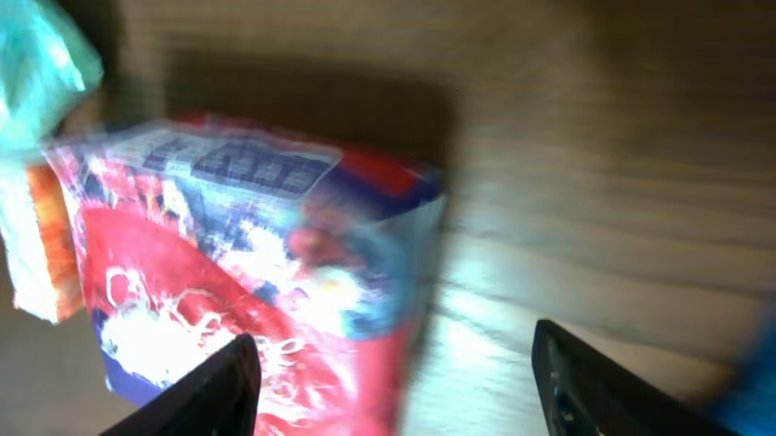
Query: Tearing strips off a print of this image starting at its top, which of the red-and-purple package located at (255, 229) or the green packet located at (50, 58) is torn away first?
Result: The green packet
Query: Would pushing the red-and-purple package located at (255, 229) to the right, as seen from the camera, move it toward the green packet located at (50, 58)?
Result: No
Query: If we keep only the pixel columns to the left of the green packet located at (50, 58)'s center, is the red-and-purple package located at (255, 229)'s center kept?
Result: No
